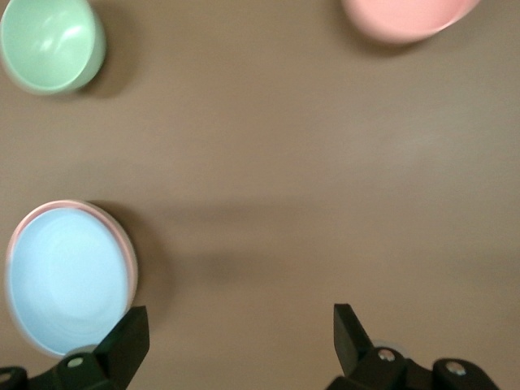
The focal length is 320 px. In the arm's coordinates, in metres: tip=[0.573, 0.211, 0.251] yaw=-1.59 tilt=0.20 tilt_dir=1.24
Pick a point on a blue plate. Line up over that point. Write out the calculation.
Blue plate: at (70, 275)
Where the gripper would land: (288, 231)
Offset right in the image ~ -0.297 m
Offset up in the image ~ -0.063 m
Image right, in the arm's axes = (cos(yaw), sin(yaw)) = (cos(-1.59), sin(-1.59)) = (-0.019, -1.000)
Image up, in the arm's axes = (-sin(yaw), cos(yaw)) = (1.000, -0.019)
Move = offset right * image right + offset up * image up = -0.297 * (-0.019, -1.000) + (-0.063) * (1.000, -0.019) = (-0.057, 0.298) m
New position = tip + move = (0.573, 0.211) + (-0.057, 0.298) = (0.516, 0.509) m
Length of the move = sqrt((-0.057)**2 + 0.298**2) = 0.303 m
Lined up before moving (within 0.02 m)? 0.303 >= 0.02, so no
